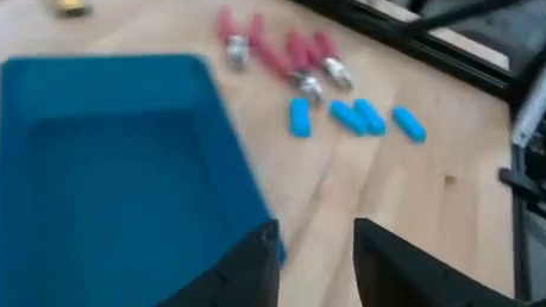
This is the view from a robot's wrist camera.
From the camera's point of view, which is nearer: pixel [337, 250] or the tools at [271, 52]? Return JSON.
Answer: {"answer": "pixel [337, 250]"}
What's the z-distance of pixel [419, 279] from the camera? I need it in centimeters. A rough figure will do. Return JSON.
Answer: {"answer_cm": 7}
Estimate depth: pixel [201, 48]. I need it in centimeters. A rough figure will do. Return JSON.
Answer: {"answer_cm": 53}
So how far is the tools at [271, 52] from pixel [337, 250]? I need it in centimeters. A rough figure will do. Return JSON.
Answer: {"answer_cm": 29}
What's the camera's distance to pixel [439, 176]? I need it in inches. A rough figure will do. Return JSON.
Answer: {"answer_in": 19}
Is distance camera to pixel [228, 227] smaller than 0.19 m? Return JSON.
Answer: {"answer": false}
